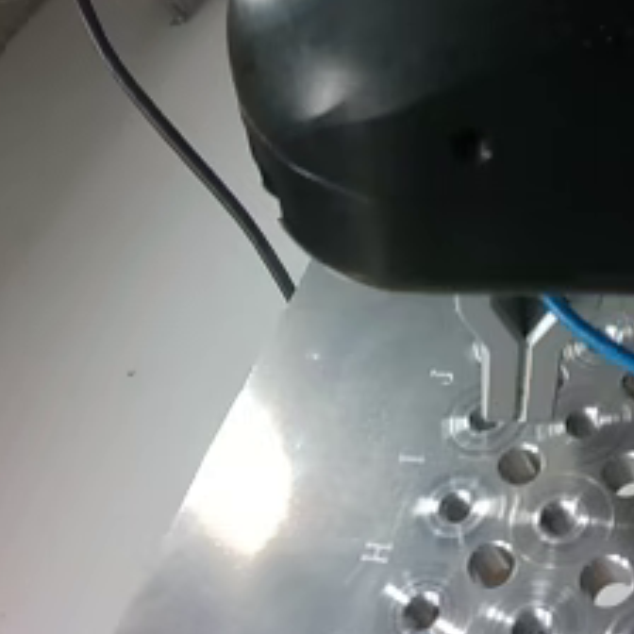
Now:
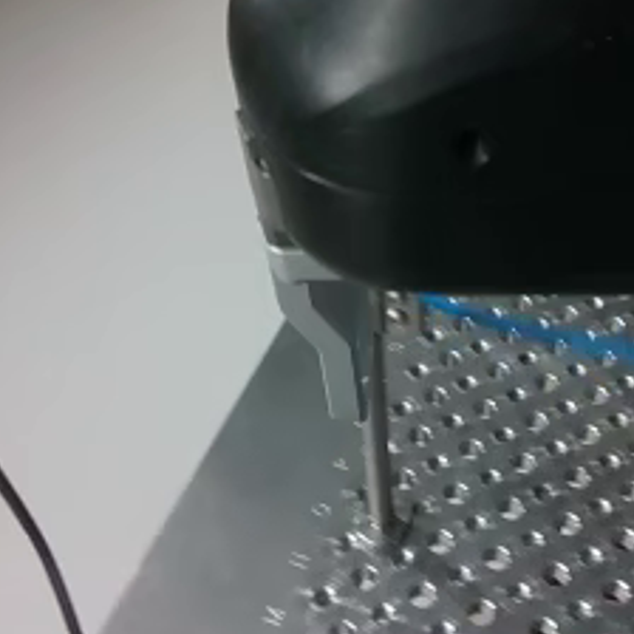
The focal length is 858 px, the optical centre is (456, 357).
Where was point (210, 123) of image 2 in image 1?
out of view
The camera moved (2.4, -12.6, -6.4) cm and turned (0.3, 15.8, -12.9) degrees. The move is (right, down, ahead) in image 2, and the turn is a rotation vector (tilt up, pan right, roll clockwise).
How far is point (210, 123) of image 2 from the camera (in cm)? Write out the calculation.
Same point in image 1: out of view, so can't triangulate
Estimated depth ≈ 49.7 cm
